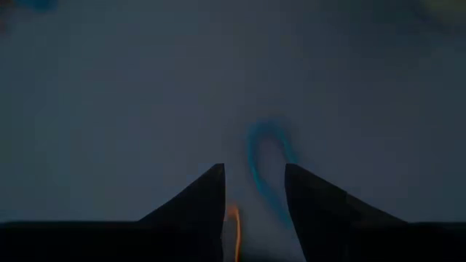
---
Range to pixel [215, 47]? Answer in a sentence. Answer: Its depth is about 6 inches.
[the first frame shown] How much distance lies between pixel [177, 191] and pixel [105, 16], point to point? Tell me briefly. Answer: Estimated: 5 inches.
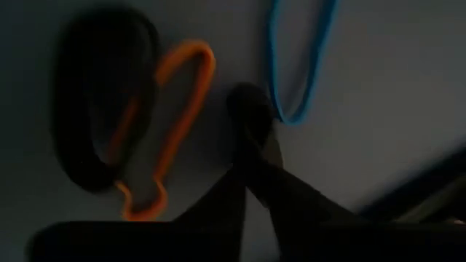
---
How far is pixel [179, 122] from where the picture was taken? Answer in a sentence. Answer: I'd say 4 inches.
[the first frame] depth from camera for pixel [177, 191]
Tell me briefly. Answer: 7 inches.
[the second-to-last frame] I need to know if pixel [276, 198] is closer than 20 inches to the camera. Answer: Yes
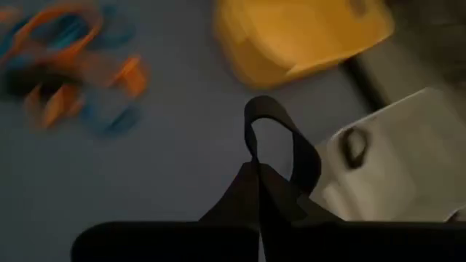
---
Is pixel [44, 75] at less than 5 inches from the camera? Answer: No
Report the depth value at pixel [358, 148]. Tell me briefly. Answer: Roughly 12 inches from the viewpoint.
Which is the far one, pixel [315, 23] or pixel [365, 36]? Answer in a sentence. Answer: Pixel [315, 23] is more distant.
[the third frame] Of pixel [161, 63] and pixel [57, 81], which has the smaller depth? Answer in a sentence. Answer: Pixel [57, 81] is closer.
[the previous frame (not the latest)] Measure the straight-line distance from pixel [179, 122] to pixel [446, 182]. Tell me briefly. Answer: Approximately 9 inches.
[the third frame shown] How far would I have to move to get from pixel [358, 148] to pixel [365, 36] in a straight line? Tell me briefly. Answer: Somewhere around 6 inches.
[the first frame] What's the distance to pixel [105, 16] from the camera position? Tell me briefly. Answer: Approximately 7 inches.
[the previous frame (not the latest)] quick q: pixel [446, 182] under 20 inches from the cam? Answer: Yes
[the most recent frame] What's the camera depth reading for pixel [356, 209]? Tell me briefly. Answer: Maybe 11 inches.
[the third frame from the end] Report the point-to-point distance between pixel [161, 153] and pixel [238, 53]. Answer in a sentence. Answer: I get 4 inches.
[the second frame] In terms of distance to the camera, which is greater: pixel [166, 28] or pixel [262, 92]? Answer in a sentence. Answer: I'd go with pixel [262, 92].
